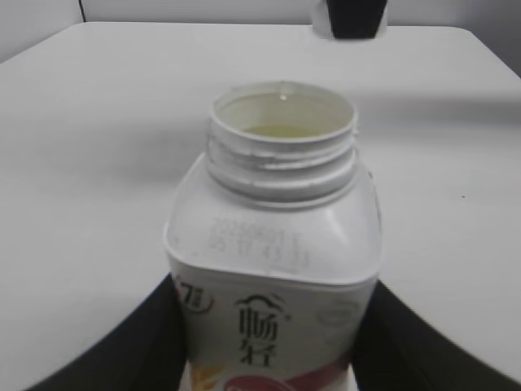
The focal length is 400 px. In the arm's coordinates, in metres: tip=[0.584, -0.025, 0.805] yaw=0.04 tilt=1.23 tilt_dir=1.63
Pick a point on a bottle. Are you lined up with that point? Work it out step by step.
Bottle: pixel (273, 270)
Where the gripper would land, going straight down: (274, 390)
Offset right in the image ≈ 0.001 m
Offset up in the image ≈ -0.015 m, ignoring height (the point only appears above the landing spot because of the viewpoint)
Image right, in the arm's axes = (cos(yaw), sin(yaw)) = (cos(0.04), sin(0.04)) = (0.999, 0.040)
Image up, in the arm's axes = (-sin(yaw), cos(yaw)) = (-0.040, 0.999)
Move = offset right · image right + offset up · image up = 0.001 · (0.999, 0.040) + (-0.015) · (-0.040, 0.999) = (0.002, -0.015) m
Target = tip + move = (0.584, -0.025) + (0.002, -0.015) = (0.586, -0.040) m
Length of the move = √(0.002² + (-0.015)²) = 0.015 m
Lined up (within 0.02 m)? 0.015 < 0.02, so yes
